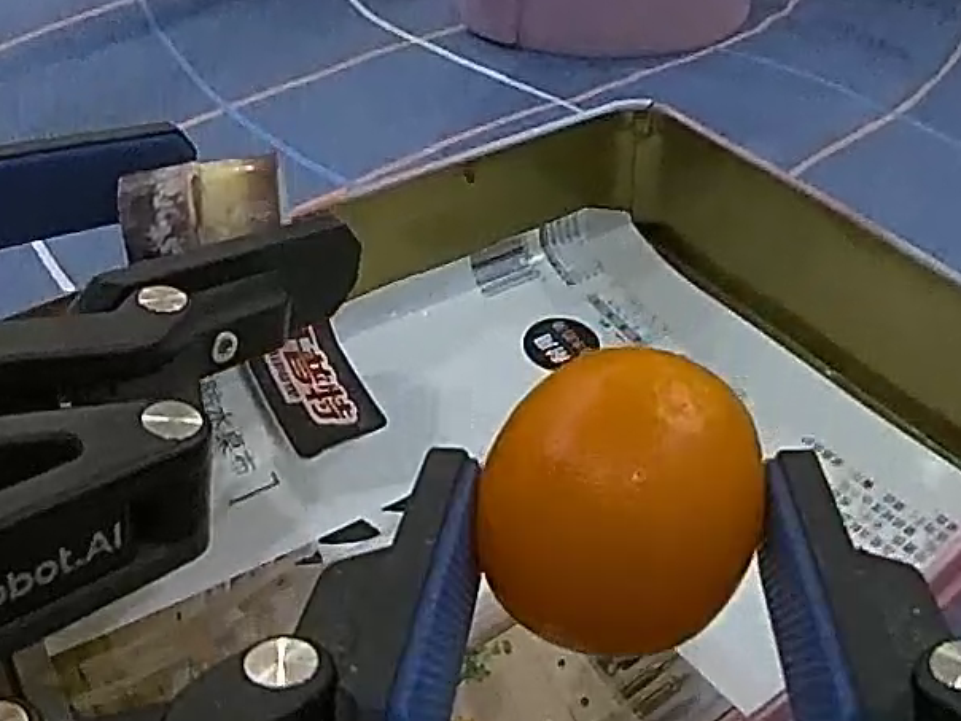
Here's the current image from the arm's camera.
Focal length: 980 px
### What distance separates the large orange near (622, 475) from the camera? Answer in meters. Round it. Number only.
0.11

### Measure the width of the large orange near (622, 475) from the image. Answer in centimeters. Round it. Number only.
3

